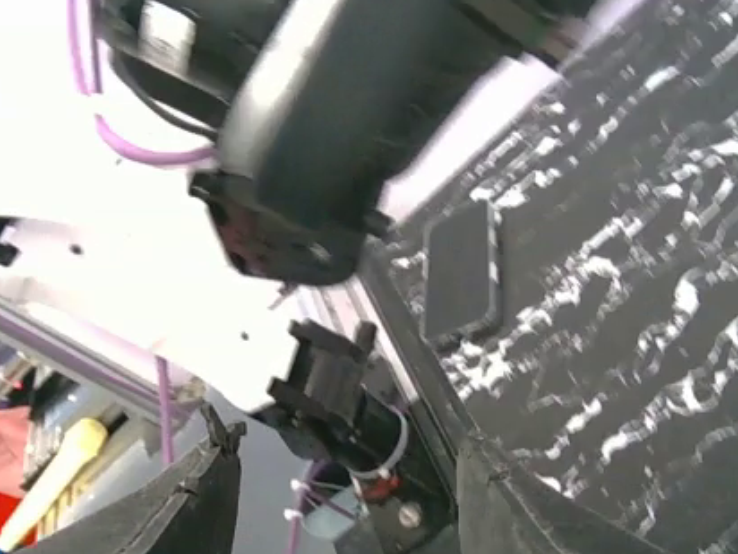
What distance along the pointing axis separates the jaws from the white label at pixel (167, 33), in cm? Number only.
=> 13.4
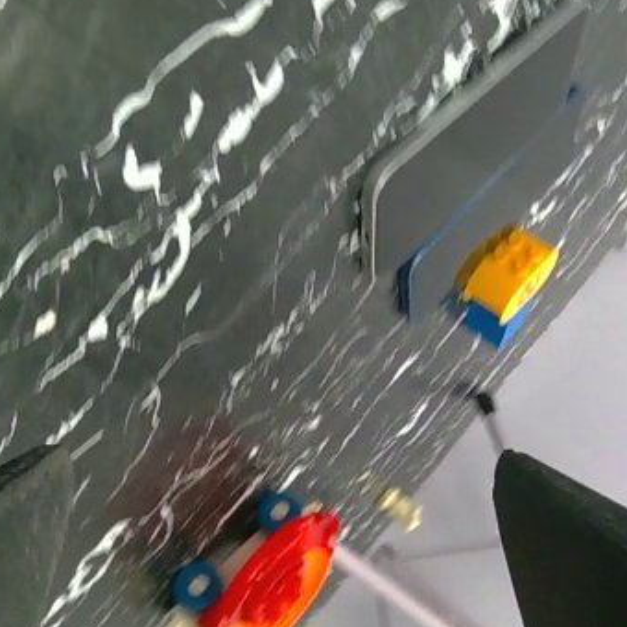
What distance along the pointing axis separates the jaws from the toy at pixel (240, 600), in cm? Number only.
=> 6.3
